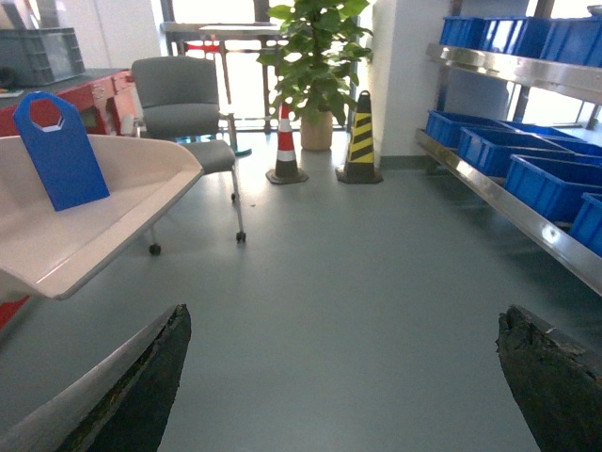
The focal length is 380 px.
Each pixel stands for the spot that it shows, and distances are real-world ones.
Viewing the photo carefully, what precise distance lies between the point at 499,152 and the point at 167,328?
205.7cm

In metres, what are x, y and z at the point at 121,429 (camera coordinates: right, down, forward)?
(-0.035, 0.037, 0.070)

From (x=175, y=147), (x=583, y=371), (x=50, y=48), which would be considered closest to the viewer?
(x=583, y=371)

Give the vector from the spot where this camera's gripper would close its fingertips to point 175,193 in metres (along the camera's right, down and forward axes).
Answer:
(-0.130, -0.060, 0.241)

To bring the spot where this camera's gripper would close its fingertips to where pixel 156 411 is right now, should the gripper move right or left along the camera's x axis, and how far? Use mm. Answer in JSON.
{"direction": "left", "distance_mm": 42}

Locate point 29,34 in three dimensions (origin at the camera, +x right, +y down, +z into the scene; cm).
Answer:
(-117.0, -83.8, 156.6)

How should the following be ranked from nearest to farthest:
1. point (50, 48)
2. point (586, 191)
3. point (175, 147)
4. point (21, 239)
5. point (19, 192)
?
point (21, 239), point (19, 192), point (175, 147), point (586, 191), point (50, 48)

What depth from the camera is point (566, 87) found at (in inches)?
52.81

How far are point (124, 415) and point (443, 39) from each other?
8.687 ft

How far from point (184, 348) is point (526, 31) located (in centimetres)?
197.0

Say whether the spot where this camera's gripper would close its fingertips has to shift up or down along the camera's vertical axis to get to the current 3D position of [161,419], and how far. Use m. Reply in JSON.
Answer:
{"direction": "down", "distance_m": 0.019}

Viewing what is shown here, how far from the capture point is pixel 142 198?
1.099ft

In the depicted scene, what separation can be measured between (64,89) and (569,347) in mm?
1976

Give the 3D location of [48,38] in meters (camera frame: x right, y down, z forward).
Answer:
(-1.157, -0.872, 1.659)

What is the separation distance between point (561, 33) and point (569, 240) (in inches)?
31.00

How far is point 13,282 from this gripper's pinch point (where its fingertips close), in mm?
180

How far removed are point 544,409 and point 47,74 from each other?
2136 millimetres

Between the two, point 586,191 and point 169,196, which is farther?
point 586,191

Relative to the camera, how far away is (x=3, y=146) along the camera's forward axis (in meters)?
0.322

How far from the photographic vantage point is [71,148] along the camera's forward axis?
1.037 feet

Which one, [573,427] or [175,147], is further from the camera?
[175,147]

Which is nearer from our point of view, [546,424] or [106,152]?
[546,424]

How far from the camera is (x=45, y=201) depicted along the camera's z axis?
0.334 metres

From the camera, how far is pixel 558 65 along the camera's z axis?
137.9cm

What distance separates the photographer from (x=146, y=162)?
1.195 ft

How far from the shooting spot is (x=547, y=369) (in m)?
0.079

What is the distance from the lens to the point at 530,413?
85 millimetres
